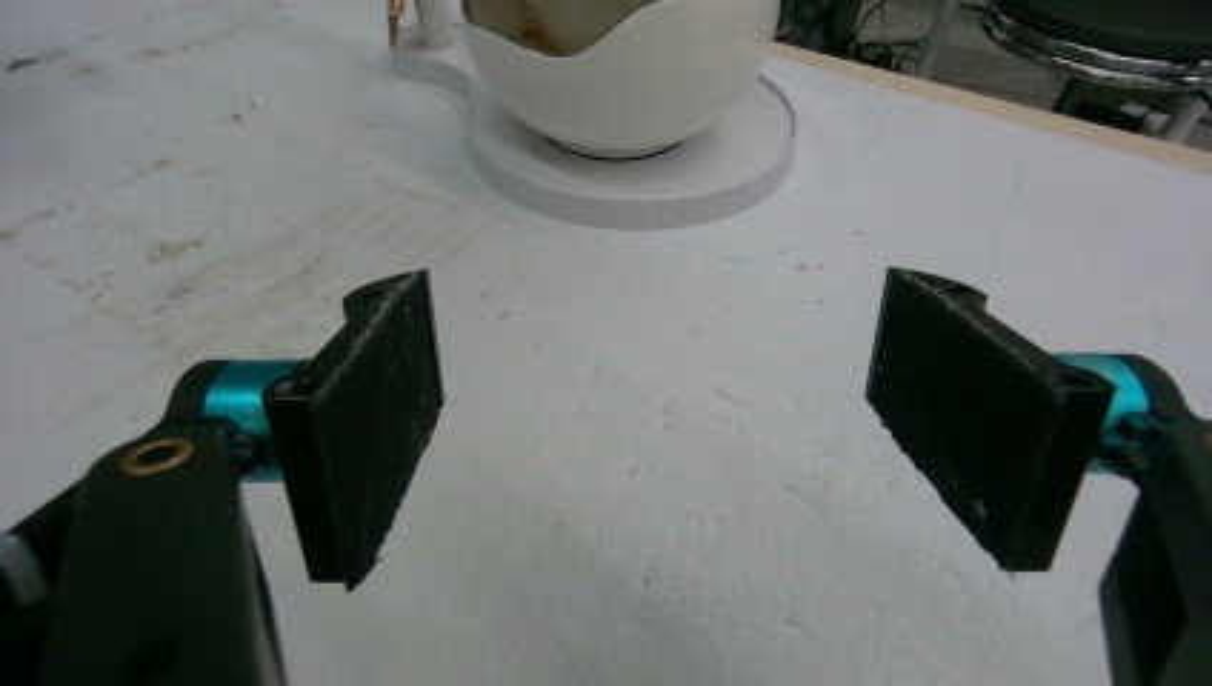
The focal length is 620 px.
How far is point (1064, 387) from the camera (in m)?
0.072
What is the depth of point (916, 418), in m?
0.099
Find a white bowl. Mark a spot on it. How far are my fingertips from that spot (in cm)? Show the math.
Where the fingertips would meet: pixel (654, 378), depth ~ 11.2 cm
White bowl: pixel (621, 98), depth ~ 23.6 cm
Forward = object depth - fingertip depth = 23.6 - 11.2 = 12.4 cm
Right of the fingertips ~ -0.3 cm
Down from the fingertips ~ -9.9 cm
Distance = sqrt(forward**2 + right**2 + down**2) = sqrt(12.4**2 + (-0.3)**2 + (-9.9)**2) = 15.9 cm
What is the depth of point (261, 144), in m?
0.316
